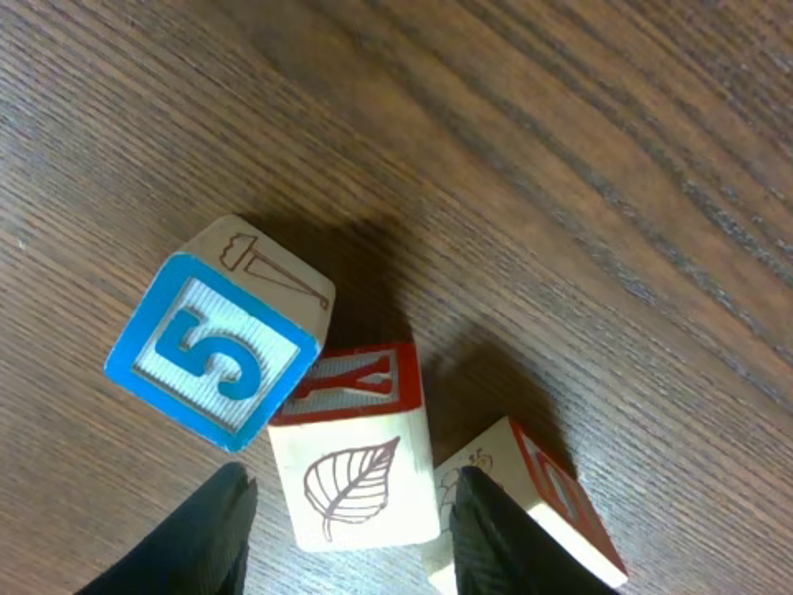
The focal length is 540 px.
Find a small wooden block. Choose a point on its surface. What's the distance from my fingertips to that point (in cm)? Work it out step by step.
Where the fingertips would meet: pixel (347, 492), depth ≈ 9.5 cm
Small wooden block: pixel (347, 428), depth ≈ 9.8 cm
Forward = object depth - fingertip depth = 9.8 - 9.5 = 0.3 cm
Right of the fingertips ≈ 0.0 cm
Down from the fingertips ≈ -1.0 cm
Total distance = √(forward² + right² + down²) = √(0.3² + 0.0² + (-1.0)²) = 1.0 cm
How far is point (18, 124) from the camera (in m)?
0.11
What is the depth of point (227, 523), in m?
0.08
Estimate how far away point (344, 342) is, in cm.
12.6
